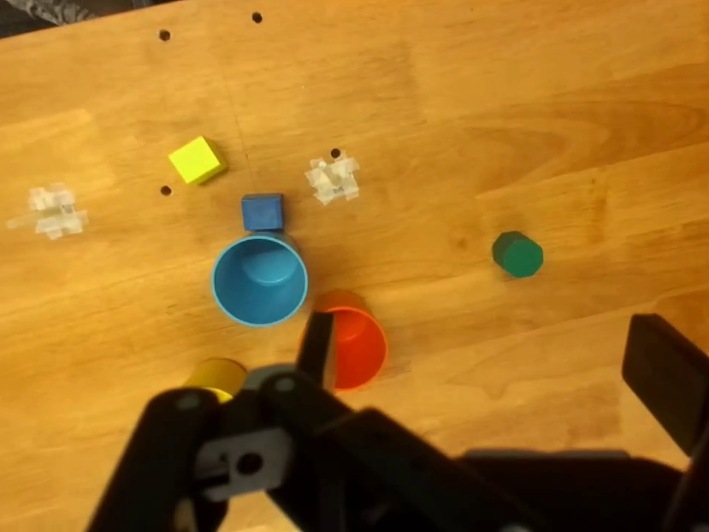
depth to the blue block at pixel (264, 213) (cm): 48.7
the orange cup at pixel (362, 347) distance from lens (cm): 52.6
range to the yellow block at pixel (197, 160) (cm): 47.3
viewer distance to the surface at (94, 197) (cm): 50.6
sensor-to-surface at (80, 499) distance (cm): 58.5
the green block at pixel (520, 256) distance from viewpoint (cm): 49.8
sensor-to-yellow cup at pixel (216, 376) distance (cm): 50.0
